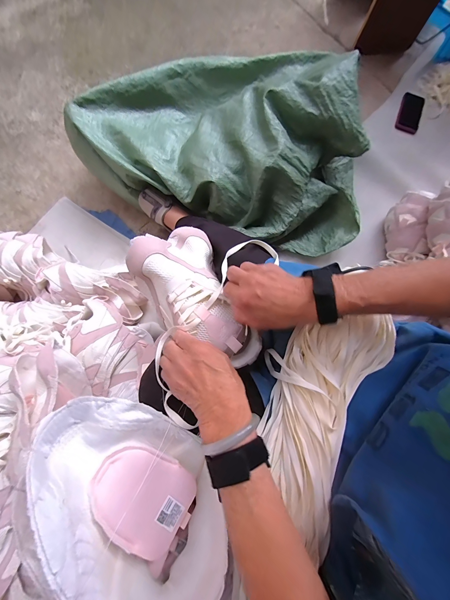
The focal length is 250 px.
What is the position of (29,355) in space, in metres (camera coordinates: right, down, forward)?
(-0.345, 0.098, 0.436)

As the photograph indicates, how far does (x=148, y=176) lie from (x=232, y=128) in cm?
26.2

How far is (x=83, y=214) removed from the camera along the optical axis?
2.635 ft

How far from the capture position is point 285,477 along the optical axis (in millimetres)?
294

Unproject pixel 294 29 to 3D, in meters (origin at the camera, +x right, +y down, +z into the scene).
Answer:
(0.307, -1.188, 1.083)

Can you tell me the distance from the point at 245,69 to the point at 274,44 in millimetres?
540

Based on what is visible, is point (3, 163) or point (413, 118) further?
point (413, 118)

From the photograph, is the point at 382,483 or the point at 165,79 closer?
the point at 382,483

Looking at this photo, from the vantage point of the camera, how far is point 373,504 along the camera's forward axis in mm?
229

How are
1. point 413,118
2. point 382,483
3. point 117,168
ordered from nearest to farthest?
1. point 382,483
2. point 117,168
3. point 413,118

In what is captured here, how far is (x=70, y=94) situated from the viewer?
93.4 centimetres

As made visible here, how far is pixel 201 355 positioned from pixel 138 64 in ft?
4.29

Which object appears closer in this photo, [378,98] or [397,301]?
[397,301]

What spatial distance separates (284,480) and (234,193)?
62.3 centimetres

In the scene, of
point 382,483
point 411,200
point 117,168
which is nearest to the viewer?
point 382,483

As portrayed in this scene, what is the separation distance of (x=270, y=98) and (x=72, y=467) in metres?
0.82

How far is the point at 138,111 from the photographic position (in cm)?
70.0

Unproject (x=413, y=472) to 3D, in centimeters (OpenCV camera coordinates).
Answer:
(16.7, 15.3, 21.8)

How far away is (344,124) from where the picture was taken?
2.067 feet

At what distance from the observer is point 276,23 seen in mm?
1075

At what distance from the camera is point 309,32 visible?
108.4cm

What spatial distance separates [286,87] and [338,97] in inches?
5.19

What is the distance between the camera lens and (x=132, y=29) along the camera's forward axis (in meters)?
1.05
